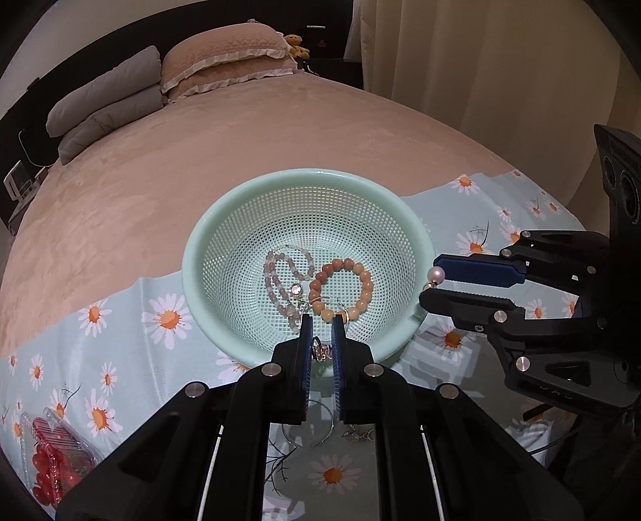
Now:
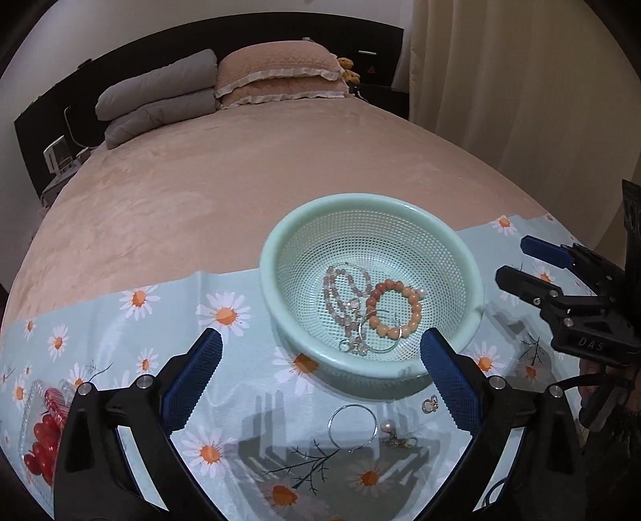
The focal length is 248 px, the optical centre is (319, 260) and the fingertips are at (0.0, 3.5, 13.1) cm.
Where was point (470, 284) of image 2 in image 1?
[419, 253]
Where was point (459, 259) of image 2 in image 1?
[406, 228]
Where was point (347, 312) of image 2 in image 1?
[289, 299]
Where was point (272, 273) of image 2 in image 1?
[194, 273]
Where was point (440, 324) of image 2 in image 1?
[394, 301]
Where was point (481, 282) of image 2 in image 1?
[432, 250]
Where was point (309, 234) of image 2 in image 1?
[241, 221]
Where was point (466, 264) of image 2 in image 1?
[413, 232]
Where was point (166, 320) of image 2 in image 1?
[117, 332]
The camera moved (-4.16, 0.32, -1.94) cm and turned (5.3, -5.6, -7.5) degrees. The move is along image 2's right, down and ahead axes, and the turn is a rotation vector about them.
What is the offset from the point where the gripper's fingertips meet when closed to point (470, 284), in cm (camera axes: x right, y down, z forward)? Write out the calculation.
Same point in image 1: (419, 253)
Lens distortion: too large to triangulate
Depth by eye: about 20.1 cm
Right of the camera: about 14.2 cm
Down from the camera: about 2.2 cm
Offset = (right, down, depth) - fingertips = (14.2, 2.2, 20.1) - (0.0, 3.5, 13.1) = (14.2, -1.3, 7.0) cm
Is that point where the fingertips would close? no
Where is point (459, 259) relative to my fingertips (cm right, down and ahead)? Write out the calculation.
Same point in image 1: (406, 228)
Lens distortion: too large to triangulate
Depth by eye: about 22.7 cm
Right of the camera: about 14.5 cm
Down from the camera: about -0.2 cm
Offset = (right, down, depth) - fingertips = (14.5, -0.2, 22.7) - (0.0, 3.5, 13.1) = (14.5, -3.7, 9.6) cm
Is that point where the fingertips would close? no
